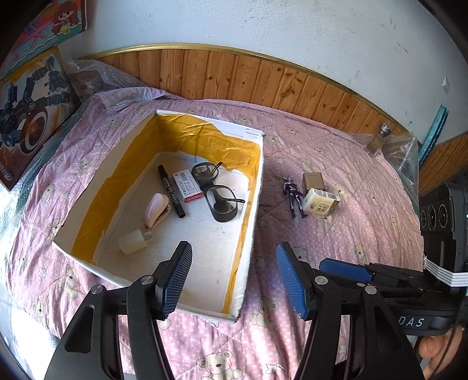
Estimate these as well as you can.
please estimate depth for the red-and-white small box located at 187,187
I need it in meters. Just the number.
0.338
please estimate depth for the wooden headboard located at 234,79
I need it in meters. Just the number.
0.560
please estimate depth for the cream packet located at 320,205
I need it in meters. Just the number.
0.355
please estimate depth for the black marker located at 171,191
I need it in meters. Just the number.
0.326
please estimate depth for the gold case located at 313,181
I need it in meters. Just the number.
0.377
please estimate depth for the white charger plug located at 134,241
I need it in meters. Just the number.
0.242
